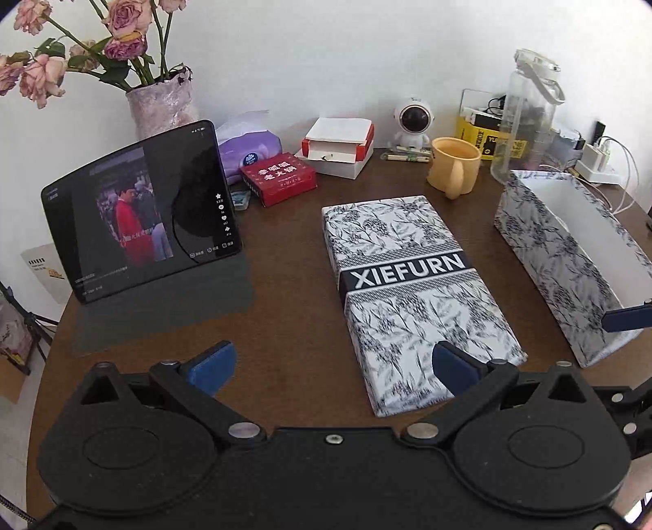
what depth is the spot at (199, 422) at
0.061 metres
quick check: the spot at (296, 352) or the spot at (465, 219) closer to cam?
the spot at (296, 352)
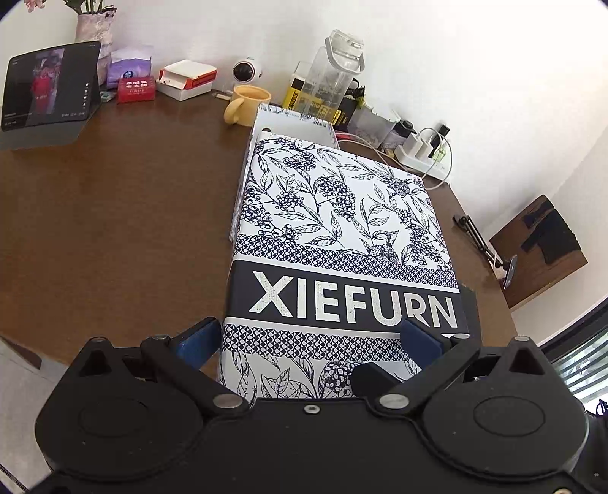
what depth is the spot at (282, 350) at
0.118 metres
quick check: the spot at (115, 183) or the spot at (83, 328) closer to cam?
the spot at (83, 328)
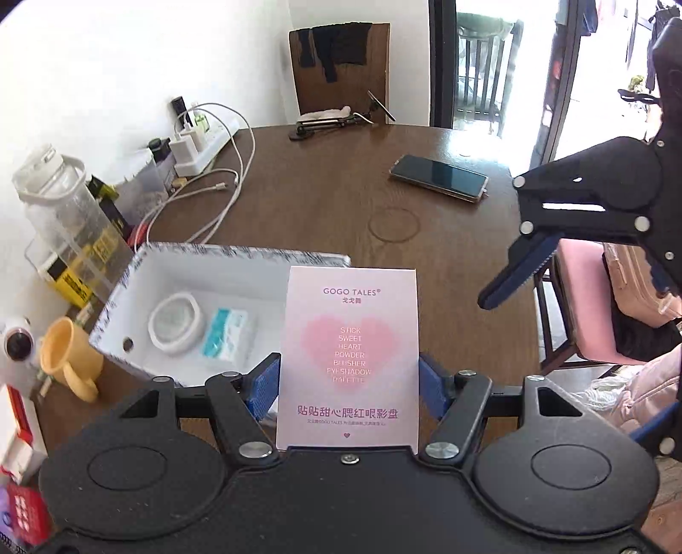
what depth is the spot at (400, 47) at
1.049 metres
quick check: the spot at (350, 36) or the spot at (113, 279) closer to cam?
the spot at (113, 279)
